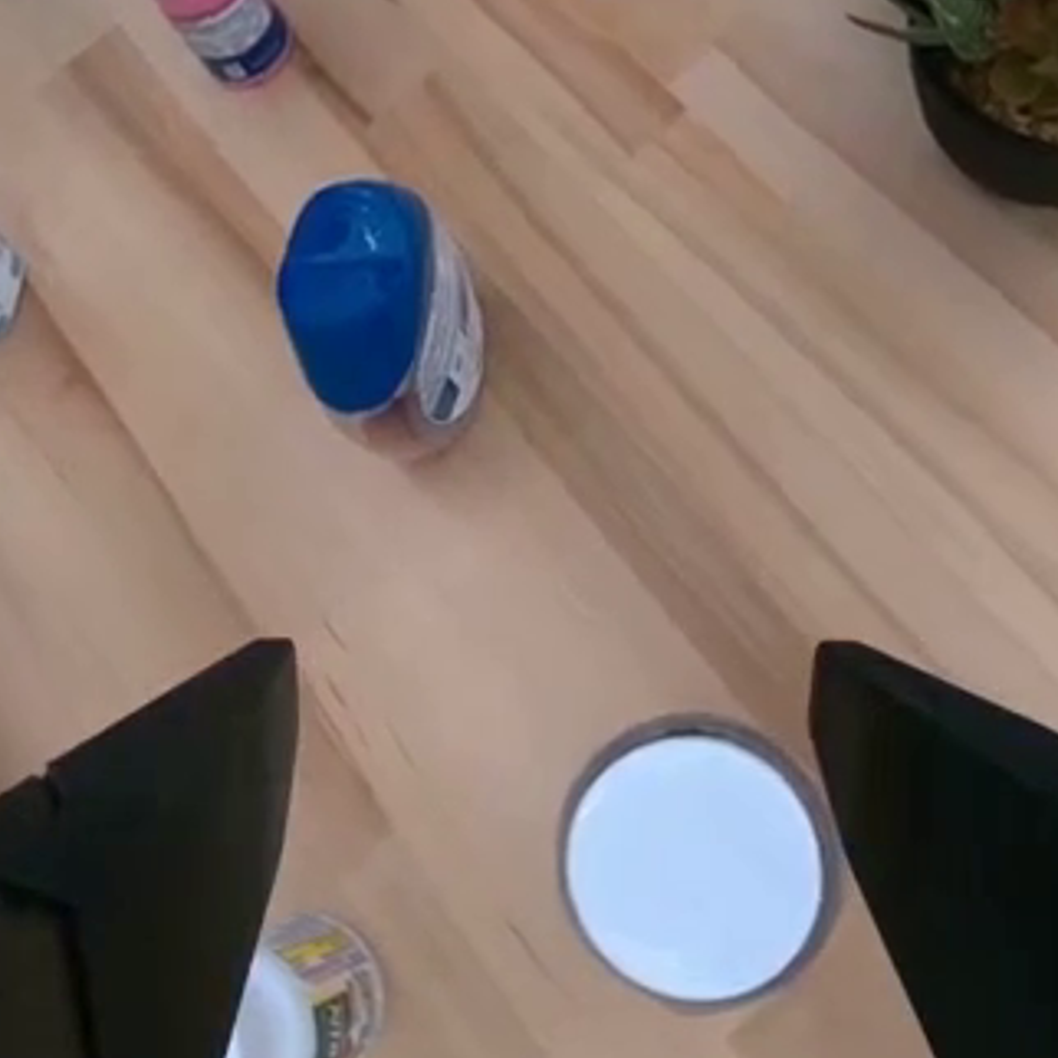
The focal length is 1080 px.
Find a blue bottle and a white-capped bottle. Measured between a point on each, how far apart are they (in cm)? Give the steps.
Blue bottle: pixel (376, 300), depth ≈ 28.8 cm
White-capped bottle: pixel (698, 865), depth ≈ 20.9 cm
Difference in the image plane ≈ 14.3 cm
Depth difference = 28.8 − 20.9 = 7.9 cm
Distance = √(difference in the image plane² + depth difference²) = √(14.3² + 7.9²) = 16.3 cm
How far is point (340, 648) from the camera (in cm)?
36.2
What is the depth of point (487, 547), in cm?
35.8
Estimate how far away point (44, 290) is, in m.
0.431
